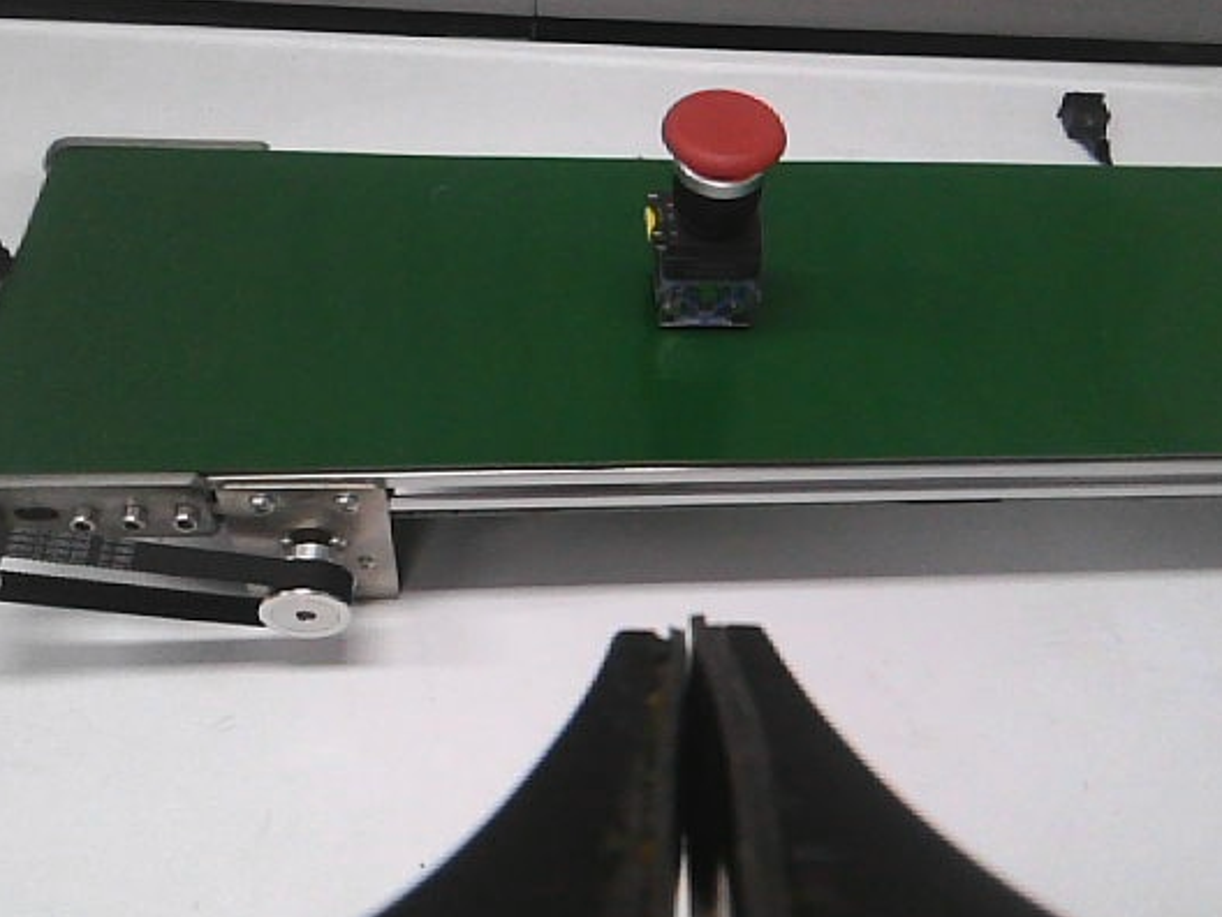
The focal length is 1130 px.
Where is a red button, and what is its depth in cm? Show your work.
Location: (723, 135)
Edge pixels: (663, 136), (785, 136)
Size in pixels = 785 − 663 = 122 px
Actual size ≈ 3.7 cm
Depth = focal length × actual size ÷ size in pixels = 1130 × 3.7 ÷ 122 = 34.3 cm
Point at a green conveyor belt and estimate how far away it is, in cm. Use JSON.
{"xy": [214, 309], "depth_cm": 37.8}
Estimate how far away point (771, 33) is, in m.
0.616
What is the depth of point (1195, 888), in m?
0.361
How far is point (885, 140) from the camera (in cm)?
57.7
